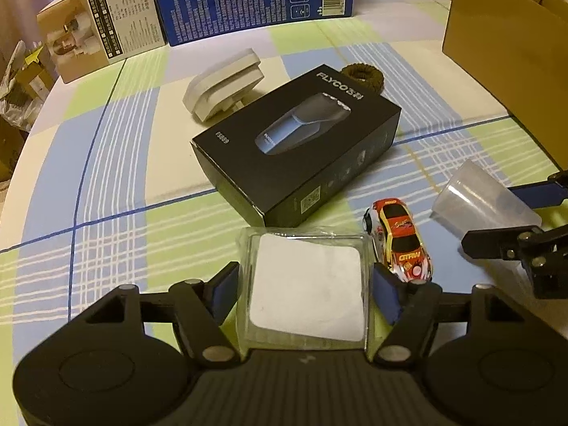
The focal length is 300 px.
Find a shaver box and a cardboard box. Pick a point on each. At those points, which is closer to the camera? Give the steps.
Shaver box: at (278, 158), depth ≈ 17.5 cm
Cardboard box: at (209, 7), depth ≈ 33.7 cm
Compare the depths: 17.5 < 33.7
Closer to the camera: shaver box
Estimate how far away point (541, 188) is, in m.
0.162
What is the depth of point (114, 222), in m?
0.199
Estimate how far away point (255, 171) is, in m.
0.169
